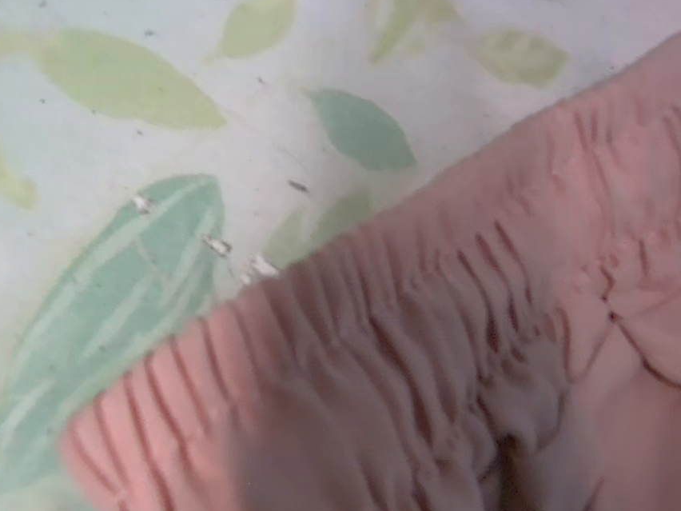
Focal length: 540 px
[request] How far away from the viewer does pixel (x=379, y=191) sit? Round it.
[reply] about 5 inches
[request] I'd like the distance from the camera to pixel (x=353, y=81). Round it.
[reply] about 5 inches
[request] Estimate the camera's range to pixel (x=148, y=201). Round it.
[reply] about 4 inches
[request] How far from the camera would you say pixel (x=518, y=252) is? Round it.
[reply] about 5 inches
[request] Please report the distance between the lens and pixel (x=529, y=50). Round it.
[reply] about 6 inches
[request] Compute the depth of pixel (x=221, y=139) in camera coordinates. Round it.
[reply] about 5 inches
[request] dist pixel (x=148, y=201) to pixel (x=353, y=81)? Round it.
[reply] about 2 inches
[request] Along the viewing direction, how far away is pixel (x=674, y=427)? Round it.
[reply] about 5 inches
